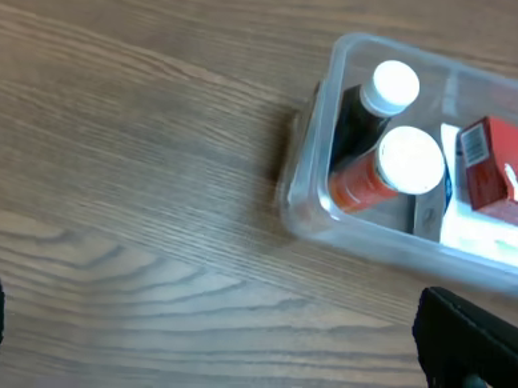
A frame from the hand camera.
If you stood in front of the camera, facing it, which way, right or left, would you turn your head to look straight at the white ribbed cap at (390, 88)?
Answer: left
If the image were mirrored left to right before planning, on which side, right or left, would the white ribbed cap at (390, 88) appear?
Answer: left
